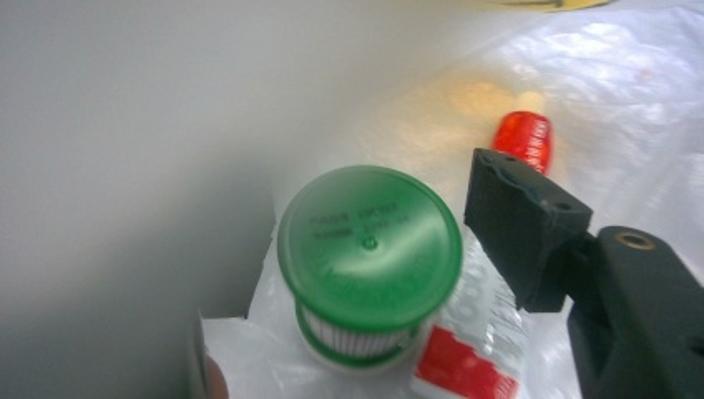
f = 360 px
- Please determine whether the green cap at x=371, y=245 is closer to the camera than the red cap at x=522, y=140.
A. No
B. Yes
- B
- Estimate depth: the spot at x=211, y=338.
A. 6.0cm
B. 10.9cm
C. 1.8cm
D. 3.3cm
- B
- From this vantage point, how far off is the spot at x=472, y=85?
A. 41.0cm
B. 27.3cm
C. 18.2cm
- C
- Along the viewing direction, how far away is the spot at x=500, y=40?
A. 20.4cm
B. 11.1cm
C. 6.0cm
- A
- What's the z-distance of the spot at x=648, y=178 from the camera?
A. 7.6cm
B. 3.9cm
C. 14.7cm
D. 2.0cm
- C
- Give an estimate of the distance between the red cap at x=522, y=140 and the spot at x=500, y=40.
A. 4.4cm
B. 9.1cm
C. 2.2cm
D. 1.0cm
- B
